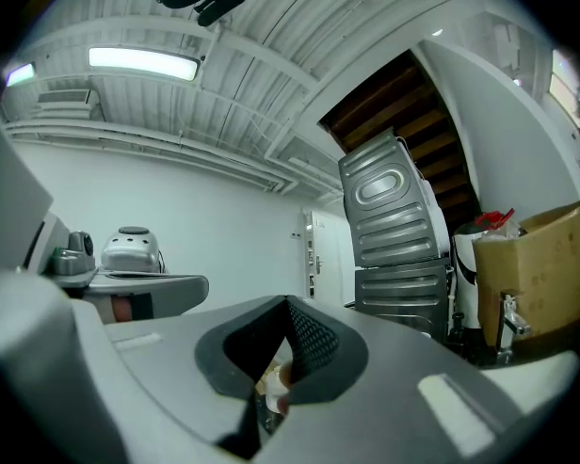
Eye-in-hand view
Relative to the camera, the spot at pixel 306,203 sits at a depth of 2.85 m.
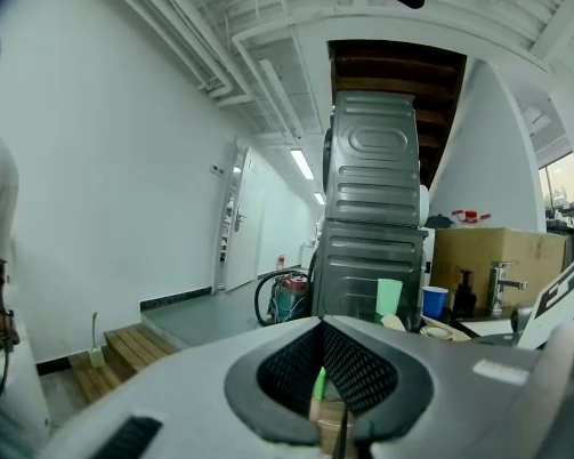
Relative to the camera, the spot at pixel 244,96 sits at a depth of 1.64 m.
